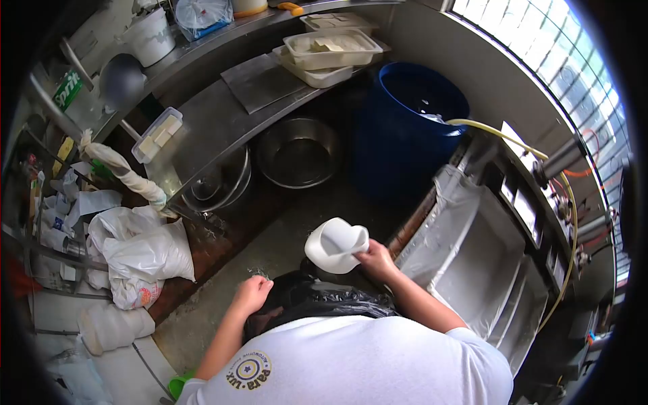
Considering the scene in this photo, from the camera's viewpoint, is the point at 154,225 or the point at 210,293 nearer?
the point at 154,225

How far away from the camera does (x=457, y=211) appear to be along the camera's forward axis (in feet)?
2.271

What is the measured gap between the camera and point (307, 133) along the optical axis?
143.5 cm

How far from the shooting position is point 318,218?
148.7 cm

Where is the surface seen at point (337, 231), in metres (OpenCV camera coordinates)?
(0.056, 0.078, 0.645)

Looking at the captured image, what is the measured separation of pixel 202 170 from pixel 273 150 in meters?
0.766

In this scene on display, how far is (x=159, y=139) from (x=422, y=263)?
1.274 m

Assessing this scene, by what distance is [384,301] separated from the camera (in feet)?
1.547

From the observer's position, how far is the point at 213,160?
77.7 cm

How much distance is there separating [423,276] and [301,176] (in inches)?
48.42

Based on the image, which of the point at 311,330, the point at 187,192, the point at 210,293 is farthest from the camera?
the point at 210,293

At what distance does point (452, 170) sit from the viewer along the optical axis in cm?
77.4

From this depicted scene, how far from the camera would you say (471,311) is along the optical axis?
21.83 inches

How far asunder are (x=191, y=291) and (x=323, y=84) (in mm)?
1683

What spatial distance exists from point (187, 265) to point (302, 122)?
4.192 feet

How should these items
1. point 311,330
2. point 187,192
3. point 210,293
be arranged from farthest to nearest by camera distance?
point 210,293
point 187,192
point 311,330

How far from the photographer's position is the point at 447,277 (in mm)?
606

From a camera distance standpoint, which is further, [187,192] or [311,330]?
[187,192]

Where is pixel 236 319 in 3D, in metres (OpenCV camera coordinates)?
(-0.195, 0.267, 0.409)

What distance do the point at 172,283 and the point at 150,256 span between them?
0.324 m

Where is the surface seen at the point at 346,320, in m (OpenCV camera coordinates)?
(0.041, 0.176, 0.284)

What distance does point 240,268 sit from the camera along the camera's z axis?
54.73 inches
